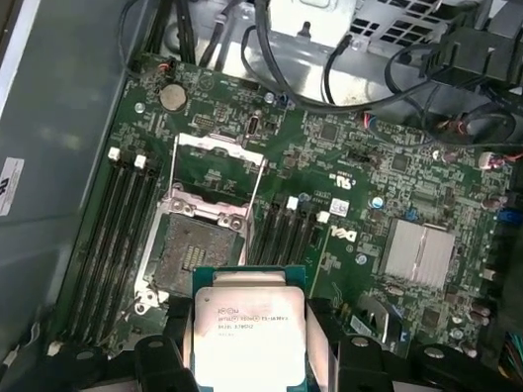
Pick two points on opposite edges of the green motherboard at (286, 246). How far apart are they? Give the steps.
Real size ≈ 30.2 cm
Endpoints: (91, 193), (477, 299)
Size in the image = √((477 - 91)² + (299 - 193)²) = 400 px
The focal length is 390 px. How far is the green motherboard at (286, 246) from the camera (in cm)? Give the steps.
Distance = focal length · real size / size in the image = 390 · 30.2 / 400 = 29.4 cm
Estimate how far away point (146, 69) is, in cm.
30.9
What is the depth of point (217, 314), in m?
0.152
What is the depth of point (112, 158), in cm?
28.6
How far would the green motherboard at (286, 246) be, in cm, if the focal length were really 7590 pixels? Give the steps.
Distance = focal length · real size / size in the image = 7590 · 30.2 / 400 = 573.0 cm
